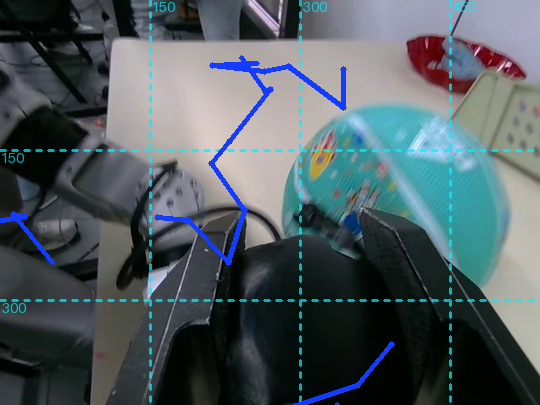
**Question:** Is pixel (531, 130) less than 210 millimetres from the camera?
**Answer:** no

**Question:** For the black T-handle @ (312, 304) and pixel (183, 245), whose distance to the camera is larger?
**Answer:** pixel (183, 245)

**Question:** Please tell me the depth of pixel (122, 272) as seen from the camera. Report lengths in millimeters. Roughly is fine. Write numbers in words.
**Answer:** two hundred thirty-six millimetres

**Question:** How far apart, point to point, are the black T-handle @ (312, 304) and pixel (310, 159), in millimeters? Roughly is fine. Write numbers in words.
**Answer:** one hundred seventy-six millimetres

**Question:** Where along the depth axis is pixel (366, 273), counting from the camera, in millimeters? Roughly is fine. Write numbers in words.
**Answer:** seventy-nine millimetres

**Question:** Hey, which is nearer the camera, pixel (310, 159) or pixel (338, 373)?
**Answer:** pixel (338, 373)

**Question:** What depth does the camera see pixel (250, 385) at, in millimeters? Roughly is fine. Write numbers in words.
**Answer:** sixty-two millimetres

